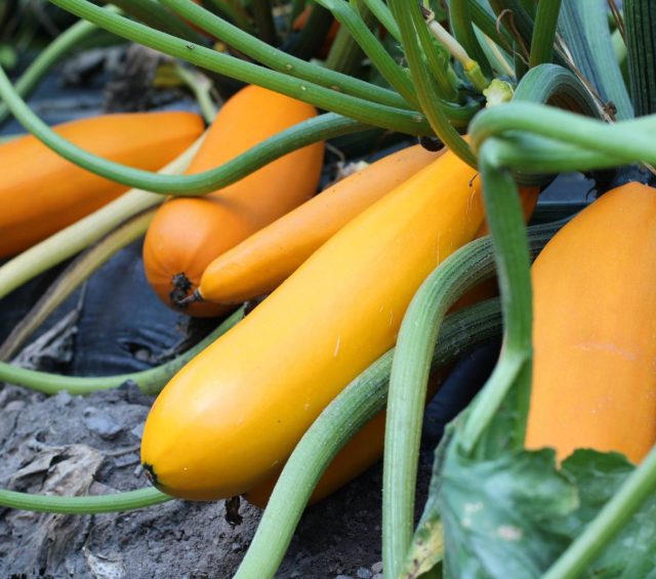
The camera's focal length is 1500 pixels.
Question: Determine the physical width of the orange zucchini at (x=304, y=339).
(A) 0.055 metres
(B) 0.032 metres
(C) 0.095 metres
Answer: A

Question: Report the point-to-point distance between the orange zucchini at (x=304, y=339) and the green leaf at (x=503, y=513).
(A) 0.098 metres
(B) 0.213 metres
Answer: B

